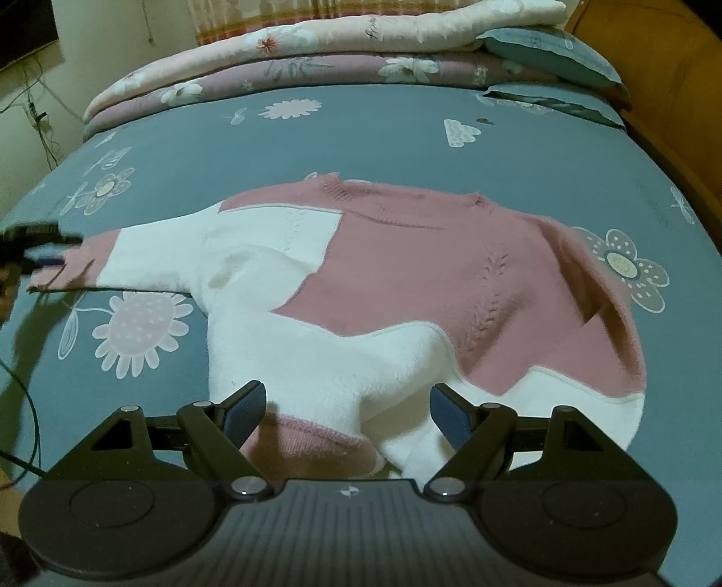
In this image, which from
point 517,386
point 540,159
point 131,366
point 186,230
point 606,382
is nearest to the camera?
point 606,382

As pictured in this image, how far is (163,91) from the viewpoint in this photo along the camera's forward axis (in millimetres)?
885

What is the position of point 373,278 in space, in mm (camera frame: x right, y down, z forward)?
(22, -33, 330)

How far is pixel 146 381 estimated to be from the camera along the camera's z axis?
0.937ft

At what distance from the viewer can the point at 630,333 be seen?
16.6 cm

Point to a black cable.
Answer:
(34, 423)

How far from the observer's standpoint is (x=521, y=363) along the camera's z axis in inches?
10.11

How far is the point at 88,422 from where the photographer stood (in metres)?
0.259

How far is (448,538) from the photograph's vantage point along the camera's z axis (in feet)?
0.133

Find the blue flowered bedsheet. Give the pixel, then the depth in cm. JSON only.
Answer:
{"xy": [370, 145], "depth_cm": 52.3}

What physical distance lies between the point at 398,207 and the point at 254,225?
180 millimetres

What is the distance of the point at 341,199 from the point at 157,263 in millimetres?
254

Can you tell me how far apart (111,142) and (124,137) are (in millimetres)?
70

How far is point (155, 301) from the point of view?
34.9 cm

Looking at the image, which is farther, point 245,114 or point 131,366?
point 245,114

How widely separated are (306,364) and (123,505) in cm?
15.6

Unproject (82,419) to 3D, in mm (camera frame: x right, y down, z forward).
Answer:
(-284, 113, 261)

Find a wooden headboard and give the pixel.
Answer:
(668, 81)

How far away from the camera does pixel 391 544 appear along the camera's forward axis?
4.0cm

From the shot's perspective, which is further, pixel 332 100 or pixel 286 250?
pixel 332 100
